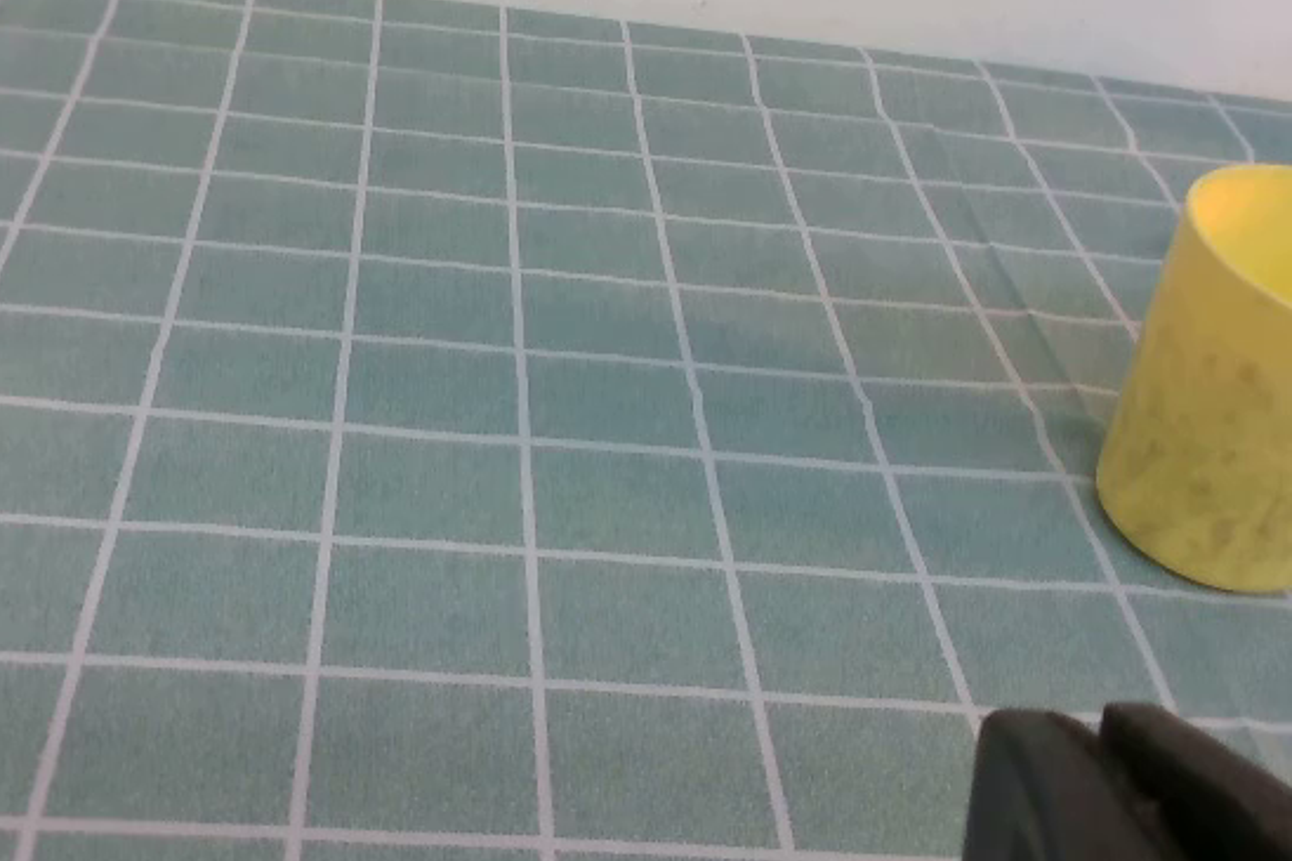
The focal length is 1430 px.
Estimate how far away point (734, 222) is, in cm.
46.6
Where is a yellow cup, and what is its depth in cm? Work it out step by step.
Pixel: (1215, 406)
Endpoints: (1194, 182), (1194, 581)
Span in the image = 581 − 182 = 399 px
Physical span ≈ 9.7 cm
Depth = focal length × physical span ÷ span in the image = 1430 × 9.7 ÷ 399 = 34.8 cm
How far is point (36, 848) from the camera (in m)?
0.26
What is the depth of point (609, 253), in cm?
44.2
